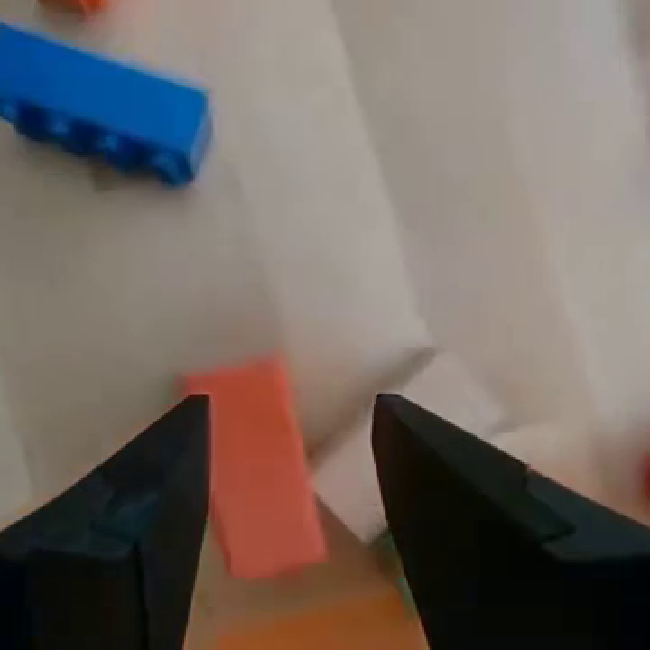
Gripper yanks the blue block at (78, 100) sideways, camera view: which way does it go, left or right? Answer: right
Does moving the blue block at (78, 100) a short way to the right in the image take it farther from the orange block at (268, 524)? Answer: no
